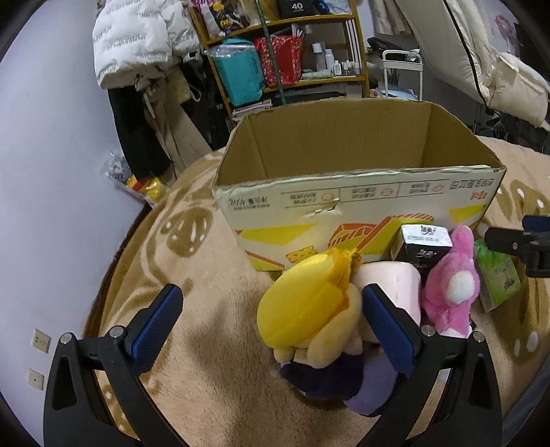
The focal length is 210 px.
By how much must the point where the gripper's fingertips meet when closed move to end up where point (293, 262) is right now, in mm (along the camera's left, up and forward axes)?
(-20, 0, 65)

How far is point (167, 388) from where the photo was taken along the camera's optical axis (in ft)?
0.477

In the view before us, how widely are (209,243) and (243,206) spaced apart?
14.4cm

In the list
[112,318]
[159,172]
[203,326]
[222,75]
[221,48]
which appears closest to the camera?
[203,326]

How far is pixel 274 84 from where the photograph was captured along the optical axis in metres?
0.796

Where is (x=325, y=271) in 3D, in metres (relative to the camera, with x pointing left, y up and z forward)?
(-0.029, -0.025, 0.109)

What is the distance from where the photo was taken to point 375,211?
5.43 inches

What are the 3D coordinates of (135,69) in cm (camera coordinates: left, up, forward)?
(44.4, 50.6, 43.9)

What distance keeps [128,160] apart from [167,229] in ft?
2.340

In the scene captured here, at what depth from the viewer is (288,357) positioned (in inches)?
4.29

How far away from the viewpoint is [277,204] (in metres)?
0.139

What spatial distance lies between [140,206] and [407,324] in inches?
50.44

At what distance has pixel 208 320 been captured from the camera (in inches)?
7.62

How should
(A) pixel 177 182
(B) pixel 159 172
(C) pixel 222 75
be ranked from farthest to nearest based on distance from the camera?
(B) pixel 159 172 → (C) pixel 222 75 → (A) pixel 177 182

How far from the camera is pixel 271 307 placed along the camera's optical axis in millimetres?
120

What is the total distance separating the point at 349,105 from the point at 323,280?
0.670 feet

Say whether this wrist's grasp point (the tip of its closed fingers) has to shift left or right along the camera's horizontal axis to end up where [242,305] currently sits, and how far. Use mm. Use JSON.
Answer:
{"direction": "left", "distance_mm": 28}

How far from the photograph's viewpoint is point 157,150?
2.688 feet

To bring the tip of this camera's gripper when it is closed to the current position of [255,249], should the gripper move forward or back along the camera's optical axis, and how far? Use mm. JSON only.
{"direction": "forward", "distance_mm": 51}

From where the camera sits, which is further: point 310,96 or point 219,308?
point 310,96

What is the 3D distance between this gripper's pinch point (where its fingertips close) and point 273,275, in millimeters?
82

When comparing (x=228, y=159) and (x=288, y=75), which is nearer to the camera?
(x=228, y=159)

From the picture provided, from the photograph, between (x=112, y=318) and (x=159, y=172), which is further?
(x=159, y=172)

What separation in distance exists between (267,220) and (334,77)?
3.152ft

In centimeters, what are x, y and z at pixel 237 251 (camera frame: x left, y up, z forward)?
(4.1, -3.2, 24.3)

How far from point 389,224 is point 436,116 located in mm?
176

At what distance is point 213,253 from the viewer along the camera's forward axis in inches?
9.88
